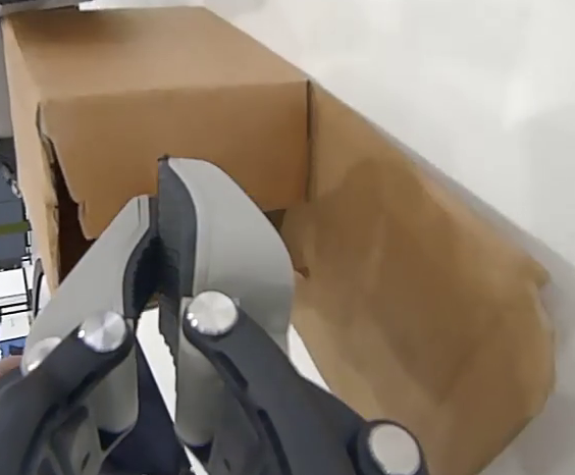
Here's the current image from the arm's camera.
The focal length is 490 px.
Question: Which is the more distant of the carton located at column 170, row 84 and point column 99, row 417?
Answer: carton located at column 170, row 84

